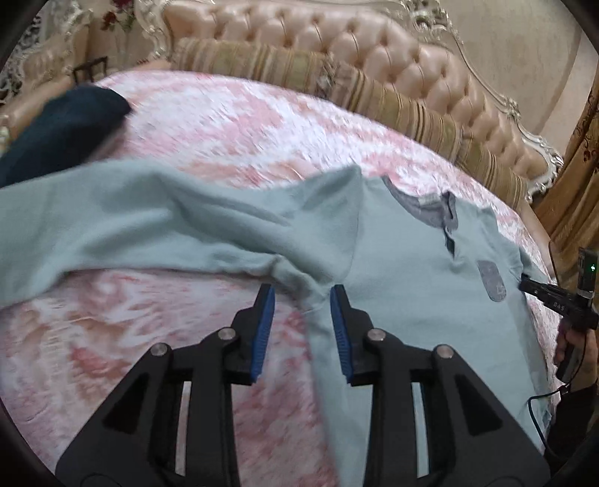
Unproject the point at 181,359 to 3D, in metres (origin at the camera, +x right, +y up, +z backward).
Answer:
(-0.043, -0.044, -0.064)

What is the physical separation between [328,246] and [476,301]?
7.06 inches

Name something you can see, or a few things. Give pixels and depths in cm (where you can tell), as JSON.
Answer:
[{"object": "dark folded garment", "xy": [63, 131]}, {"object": "pale blue-green long-sleeved shirt", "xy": [411, 299], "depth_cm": 17.3}]

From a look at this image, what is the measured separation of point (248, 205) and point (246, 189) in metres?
0.046

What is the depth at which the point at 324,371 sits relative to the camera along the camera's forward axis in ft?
0.416

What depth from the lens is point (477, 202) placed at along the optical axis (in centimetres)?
35.3

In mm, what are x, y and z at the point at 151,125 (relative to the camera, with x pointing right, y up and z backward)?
(-213, 151, -245)

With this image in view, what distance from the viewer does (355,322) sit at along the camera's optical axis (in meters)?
0.088

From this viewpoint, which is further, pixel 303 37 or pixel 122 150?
pixel 303 37

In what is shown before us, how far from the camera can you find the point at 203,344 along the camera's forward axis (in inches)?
2.74

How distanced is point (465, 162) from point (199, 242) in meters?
0.935

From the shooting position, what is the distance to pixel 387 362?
6.3 cm

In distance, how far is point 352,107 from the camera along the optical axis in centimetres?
61.5

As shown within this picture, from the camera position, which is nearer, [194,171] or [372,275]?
[372,275]

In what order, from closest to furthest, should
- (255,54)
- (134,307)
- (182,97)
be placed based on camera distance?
(134,307)
(182,97)
(255,54)

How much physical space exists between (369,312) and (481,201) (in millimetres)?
397

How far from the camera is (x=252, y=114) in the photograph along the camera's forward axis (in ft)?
1.026

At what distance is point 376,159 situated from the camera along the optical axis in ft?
1.041
